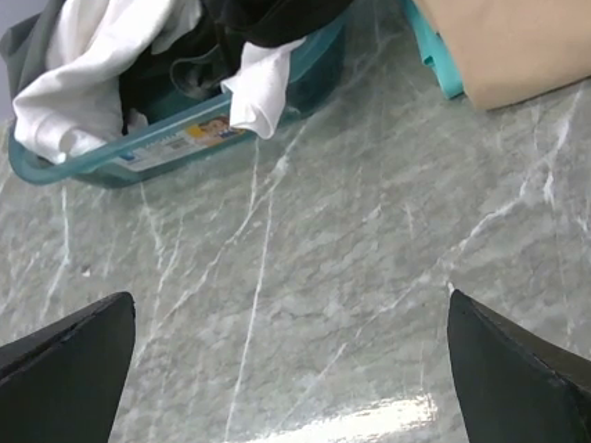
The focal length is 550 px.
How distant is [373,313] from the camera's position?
382 millimetres

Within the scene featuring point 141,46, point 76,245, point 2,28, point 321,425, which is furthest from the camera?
point 2,28

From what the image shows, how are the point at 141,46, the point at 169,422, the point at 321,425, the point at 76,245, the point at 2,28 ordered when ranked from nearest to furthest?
the point at 321,425, the point at 169,422, the point at 141,46, the point at 76,245, the point at 2,28

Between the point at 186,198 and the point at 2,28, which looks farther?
the point at 2,28

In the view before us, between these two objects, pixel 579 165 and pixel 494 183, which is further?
pixel 494 183

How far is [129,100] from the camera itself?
22.32 inches

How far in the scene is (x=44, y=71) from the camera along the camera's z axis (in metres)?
0.512

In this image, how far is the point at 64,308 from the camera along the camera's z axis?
1.792 feet

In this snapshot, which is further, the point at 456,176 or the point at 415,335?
the point at 456,176

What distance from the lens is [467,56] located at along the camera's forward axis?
1.223 ft

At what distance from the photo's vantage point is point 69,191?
61.3 cm

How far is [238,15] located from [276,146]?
125mm

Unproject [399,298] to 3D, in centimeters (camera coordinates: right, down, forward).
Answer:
(7.2, 5.4, 37.7)

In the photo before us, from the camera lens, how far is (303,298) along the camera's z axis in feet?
1.361

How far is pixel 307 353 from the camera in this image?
0.395 m

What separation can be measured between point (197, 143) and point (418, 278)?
0.755 ft

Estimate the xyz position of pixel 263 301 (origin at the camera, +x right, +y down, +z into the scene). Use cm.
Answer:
(-2.5, 6.3, 43.2)

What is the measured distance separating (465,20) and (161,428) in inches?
15.18

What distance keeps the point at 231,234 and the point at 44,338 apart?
1.200 ft

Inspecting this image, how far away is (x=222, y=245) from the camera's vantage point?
1.555ft

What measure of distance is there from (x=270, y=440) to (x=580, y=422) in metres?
0.342

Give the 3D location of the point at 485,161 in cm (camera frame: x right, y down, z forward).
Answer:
(13.4, -4.2, 38.3)

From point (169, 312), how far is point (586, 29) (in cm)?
38.1
